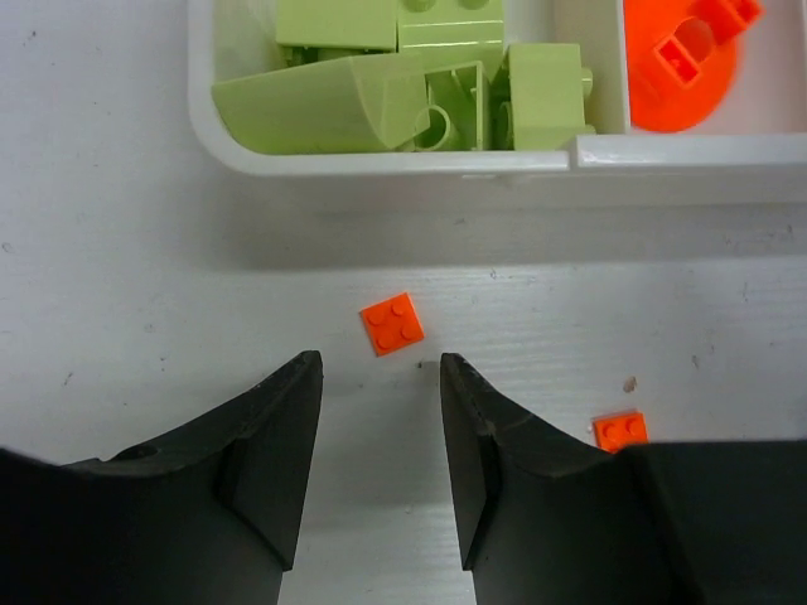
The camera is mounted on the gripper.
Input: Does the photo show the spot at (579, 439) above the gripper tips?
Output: No.
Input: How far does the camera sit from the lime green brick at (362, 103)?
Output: The distance between the lens and the lime green brick at (362, 103) is 0.095 m.
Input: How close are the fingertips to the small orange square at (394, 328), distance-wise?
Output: The distance separating the small orange square at (394, 328) from the fingertips is 0.014 m.
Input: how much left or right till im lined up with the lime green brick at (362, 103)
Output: Lining my fingers up with the lime green brick at (362, 103) takes a sideways move of 0.003 m to the left.
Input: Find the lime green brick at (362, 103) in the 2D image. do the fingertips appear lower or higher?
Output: In the 2D image, the fingertips appear lower than the lime green brick at (362, 103).
